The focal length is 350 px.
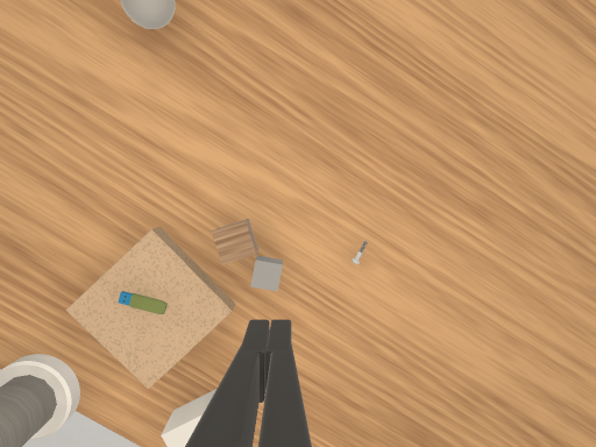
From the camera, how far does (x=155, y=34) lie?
0.381 metres

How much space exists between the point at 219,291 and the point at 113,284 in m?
0.109

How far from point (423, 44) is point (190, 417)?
479 mm

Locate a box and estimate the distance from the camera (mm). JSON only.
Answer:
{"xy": [146, 330], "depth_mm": 377}

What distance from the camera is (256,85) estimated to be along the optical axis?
39.0 centimetres

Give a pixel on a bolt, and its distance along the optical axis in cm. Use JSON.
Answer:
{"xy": [359, 254], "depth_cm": 40.2}

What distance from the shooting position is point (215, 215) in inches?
15.70

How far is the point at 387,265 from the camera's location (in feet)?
1.352

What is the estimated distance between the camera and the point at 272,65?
389 mm

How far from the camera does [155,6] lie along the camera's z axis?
0.339m

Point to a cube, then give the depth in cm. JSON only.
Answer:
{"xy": [267, 272], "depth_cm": 37.6}

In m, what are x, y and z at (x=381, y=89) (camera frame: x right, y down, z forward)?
(0.093, -0.151, 0.396)

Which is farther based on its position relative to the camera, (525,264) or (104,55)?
(525,264)

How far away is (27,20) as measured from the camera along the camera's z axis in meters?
0.374

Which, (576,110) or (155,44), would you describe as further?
(576,110)

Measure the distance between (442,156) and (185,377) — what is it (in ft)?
1.286

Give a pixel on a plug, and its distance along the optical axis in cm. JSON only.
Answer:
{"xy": [142, 303], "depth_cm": 36.7}

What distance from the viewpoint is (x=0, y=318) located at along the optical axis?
0.396m

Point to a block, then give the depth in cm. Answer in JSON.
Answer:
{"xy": [235, 241], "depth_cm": 36.5}

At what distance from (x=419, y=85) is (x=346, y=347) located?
12.30 inches

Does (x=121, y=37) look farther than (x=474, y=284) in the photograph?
No

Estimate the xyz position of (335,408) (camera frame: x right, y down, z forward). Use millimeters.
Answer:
(45, 220, 422)
